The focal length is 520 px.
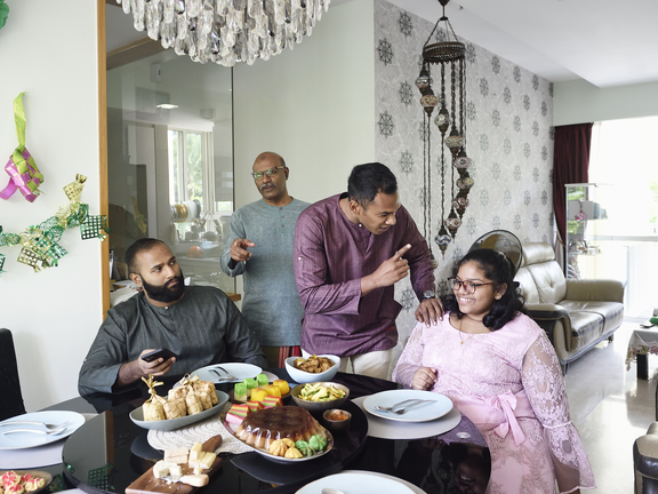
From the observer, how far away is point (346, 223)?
205cm

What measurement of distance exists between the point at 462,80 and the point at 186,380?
151 inches

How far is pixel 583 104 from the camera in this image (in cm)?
686

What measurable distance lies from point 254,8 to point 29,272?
4.78 ft

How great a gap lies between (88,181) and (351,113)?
7.03ft

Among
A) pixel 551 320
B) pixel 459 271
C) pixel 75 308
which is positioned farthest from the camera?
pixel 551 320

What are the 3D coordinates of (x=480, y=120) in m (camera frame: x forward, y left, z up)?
(5.38, -1.57, 1.31)

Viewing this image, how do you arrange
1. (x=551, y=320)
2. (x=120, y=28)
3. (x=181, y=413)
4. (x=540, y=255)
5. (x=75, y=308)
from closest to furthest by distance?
(x=181, y=413), (x=75, y=308), (x=120, y=28), (x=551, y=320), (x=540, y=255)

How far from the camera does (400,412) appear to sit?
1371mm

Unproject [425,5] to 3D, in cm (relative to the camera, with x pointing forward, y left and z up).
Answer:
(402, -75, 186)

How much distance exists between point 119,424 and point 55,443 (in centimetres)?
14

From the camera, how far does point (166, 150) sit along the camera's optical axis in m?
3.14

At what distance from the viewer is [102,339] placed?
1.83m

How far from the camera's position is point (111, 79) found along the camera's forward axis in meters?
2.87

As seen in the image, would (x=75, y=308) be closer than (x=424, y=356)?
No

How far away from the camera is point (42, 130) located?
2.09 m

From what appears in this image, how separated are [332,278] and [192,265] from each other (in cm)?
157

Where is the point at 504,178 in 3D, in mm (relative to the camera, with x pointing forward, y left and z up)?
(5941, -2006, 777)

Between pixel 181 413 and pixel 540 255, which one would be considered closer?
pixel 181 413

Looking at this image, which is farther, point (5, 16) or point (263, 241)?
point (263, 241)

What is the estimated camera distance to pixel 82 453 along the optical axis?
1.15 metres

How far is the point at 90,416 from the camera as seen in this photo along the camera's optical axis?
1.43 m

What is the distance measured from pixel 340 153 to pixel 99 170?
6.57 ft
